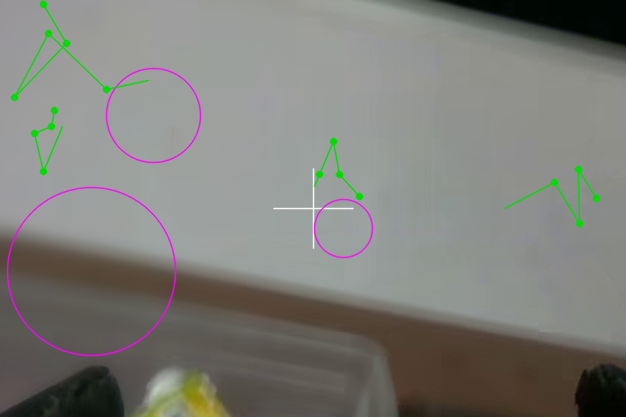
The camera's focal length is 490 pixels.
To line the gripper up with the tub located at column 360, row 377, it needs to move 9 millimeters right.
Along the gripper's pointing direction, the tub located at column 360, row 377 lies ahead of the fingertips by 201 millimeters.
